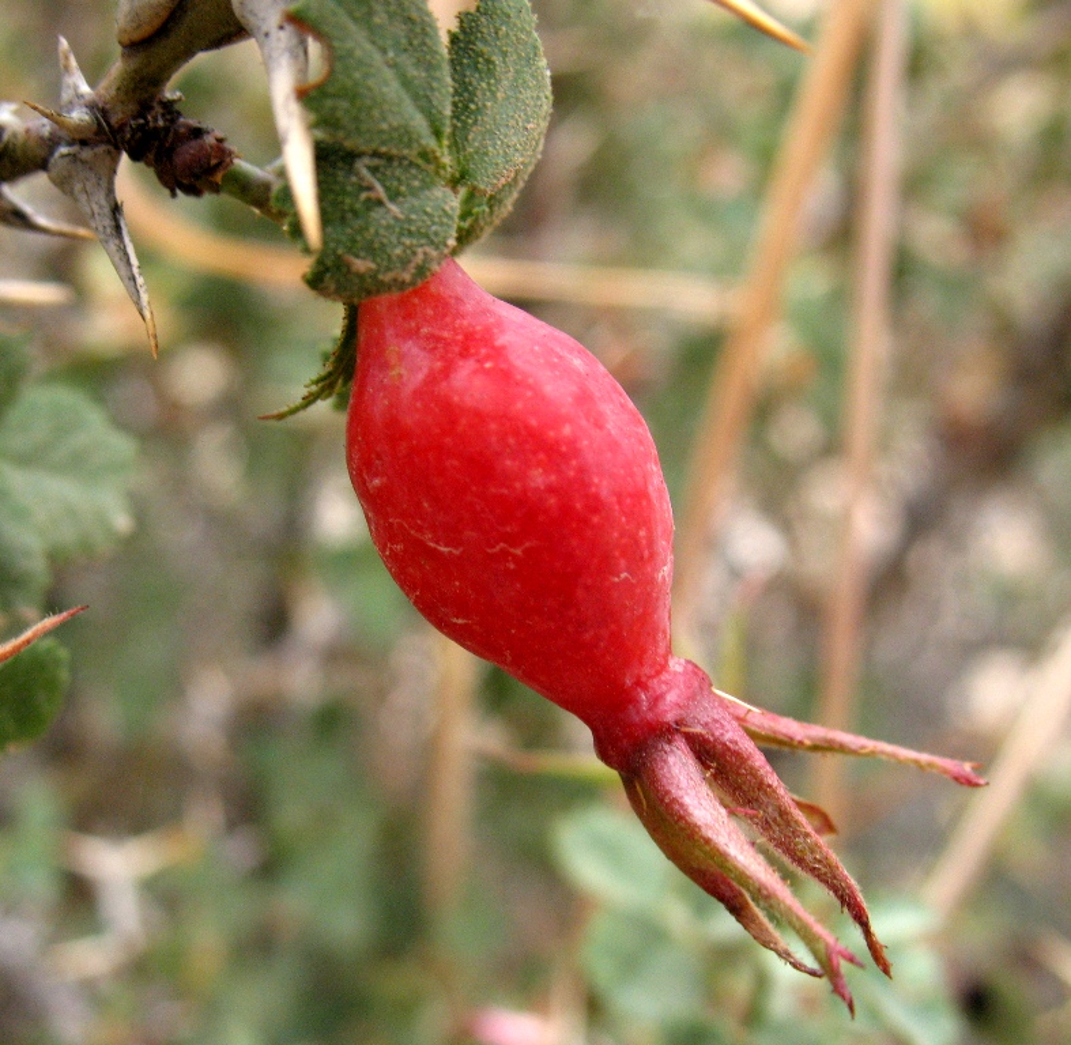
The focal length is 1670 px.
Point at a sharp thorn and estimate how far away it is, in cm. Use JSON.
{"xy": [104, 217], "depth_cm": 5.5}
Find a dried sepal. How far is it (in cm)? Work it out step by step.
Location: (841, 742)
Endpoints: (719, 695), (983, 780)
Size in the image = sqrt((983 - 719)^2 + (780 - 695)^2) = 277 px
Physical size ≈ 1.0 cm
Distance = focal length * physical size / size in the image = 1670 * 1.0 / 277 = 6.0 cm
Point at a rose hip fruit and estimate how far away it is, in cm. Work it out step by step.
Location: (576, 581)
Endpoints: (374, 298), (848, 1000)
Size in the image = sqrt((848 - 374)^2 + (1000 - 298)^2) = 847 px
Physical size ≈ 2.9 cm
Distance = focal length * physical size / size in the image = 1670 * 2.9 / 847 = 5.7 cm
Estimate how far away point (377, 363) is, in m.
0.06
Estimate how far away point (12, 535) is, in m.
0.07
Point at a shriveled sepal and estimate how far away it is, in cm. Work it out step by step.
Location: (736, 791)
Endpoints: (633, 695), (889, 973)
Size in the image = sqrt((889 - 633)^2 + (973 - 695)^2) = 378 px
Physical size ≈ 1.3 cm
Distance = focal length * physical size / size in the image = 1670 * 1.3 / 378 = 5.7 cm
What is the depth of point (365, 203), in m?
0.05
